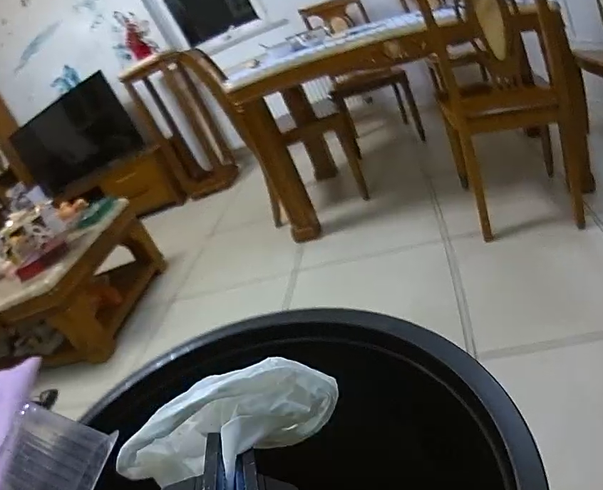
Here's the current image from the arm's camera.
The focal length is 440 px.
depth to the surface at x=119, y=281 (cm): 220
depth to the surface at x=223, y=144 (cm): 334
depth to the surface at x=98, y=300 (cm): 196
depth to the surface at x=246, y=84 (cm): 172
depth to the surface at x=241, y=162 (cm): 354
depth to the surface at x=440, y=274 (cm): 152
